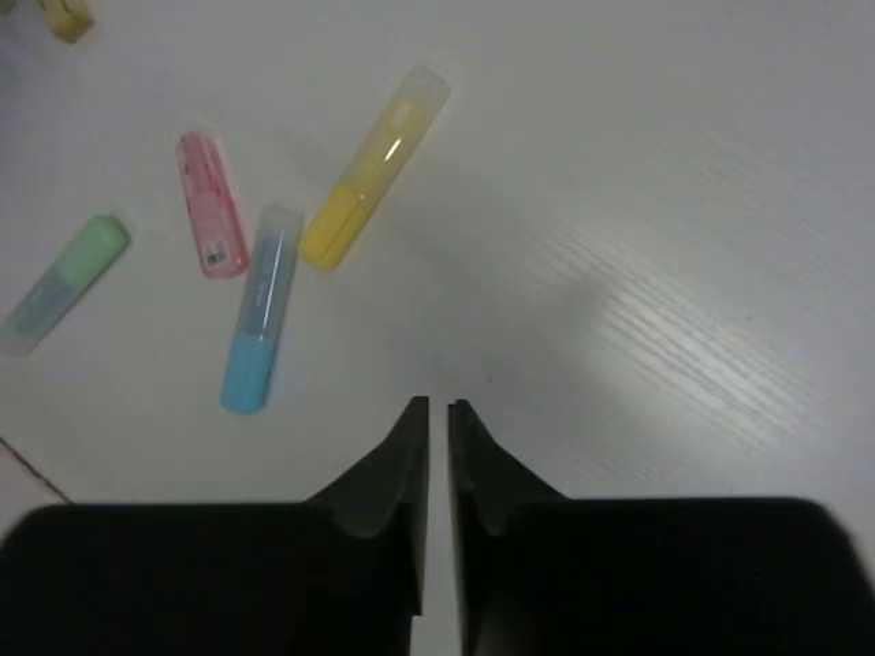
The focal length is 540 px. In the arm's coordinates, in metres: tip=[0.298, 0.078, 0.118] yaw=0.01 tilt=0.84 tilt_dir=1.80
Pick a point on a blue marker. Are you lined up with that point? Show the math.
Blue marker: pixel (268, 280)
Spot straight below the gripper: (501, 366)
Offset right in the image ≈ -0.126 m
Offset up in the image ≈ 0.046 m
Image right, in the arm's axes = (cos(yaw), sin(yaw)) = (cos(0.01), sin(0.01)) = (1.000, 0.010)
Image up, in the arm's axes = (-sin(yaw), cos(yaw)) = (-0.010, 1.000)
Move = offset right × image right + offset up × image up = -0.126 × (1.000, 0.010) + 0.046 × (-0.010, 1.000) = (-0.126, 0.045) m
Target = tip + move = (0.298, 0.078) + (-0.126, 0.045) = (0.172, 0.123) m
Distance to move = √((-0.126)² + 0.045²) = 0.134 m
Lined up (within 0.02 m)? 0.134 ≥ 0.02, so no
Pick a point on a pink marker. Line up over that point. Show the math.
Pink marker: pixel (220, 242)
Spot straight below the gripper: (501, 366)
Offset right in the image ≈ -0.154 m
Offset up in the image ≈ 0.069 m
Image right, in the arm's axes = (cos(yaw), sin(yaw)) = (cos(0.01), sin(0.01)) = (1.000, 0.010)
Image up, in the arm's axes = (-sin(yaw), cos(yaw)) = (-0.010, 1.000)
Move = offset right × image right + offset up × image up = -0.154 × (1.000, 0.010) + 0.069 × (-0.010, 1.000) = (-0.155, 0.067) m
Target = tip + move = (0.298, 0.078) + (-0.155, 0.067) = (0.143, 0.145) m
Distance to move = √((-0.155)² + 0.067²) = 0.169 m
Lined up before the move (within 0.02 m)? 0.169 ≥ 0.02, so no
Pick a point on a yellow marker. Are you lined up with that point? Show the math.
Yellow marker: pixel (420, 96)
Spot straight below the gripper: (501, 366)
Offset right in the image ≈ -0.040 m
Offset up in the image ≈ 0.139 m
Image right, in the arm's axes = (cos(yaw), sin(yaw)) = (cos(0.01), sin(0.01)) = (1.000, 0.010)
Image up, in the arm's axes = (-sin(yaw), cos(yaw)) = (-0.010, 1.000)
Move = offset right × image right + offset up × image up = -0.040 × (1.000, 0.010) + 0.139 × (-0.010, 1.000) = (-0.041, 0.139) m
Target = tip + move = (0.298, 0.078) + (-0.041, 0.139) = (0.257, 0.217) m
Distance to move = √((-0.041)² + 0.139²) = 0.145 m
Lined up (within 0.02 m)? 0.145 ≥ 0.02, so no
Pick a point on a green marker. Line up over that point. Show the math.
Green marker: pixel (96, 246)
Spot straight below the gripper: (501, 366)
Offset right in the image ≈ -0.238 m
Offset up in the image ≈ 0.069 m
Image right, in the arm's axes = (cos(yaw), sin(yaw)) = (cos(0.01), sin(0.01)) = (1.000, 0.010)
Image up, in the arm's axes = (-sin(yaw), cos(yaw)) = (-0.010, 1.000)
Move = offset right × image right + offset up × image up = -0.238 × (1.000, 0.010) + 0.069 × (-0.010, 1.000) = (-0.239, 0.067) m
Target = tip + move = (0.298, 0.078) + (-0.239, 0.067) = (0.059, 0.145) m
Distance to move = √((-0.239)² + 0.067²) = 0.248 m
Lined up before the move (within 0.02 m)? 0.248 ≥ 0.02, so no
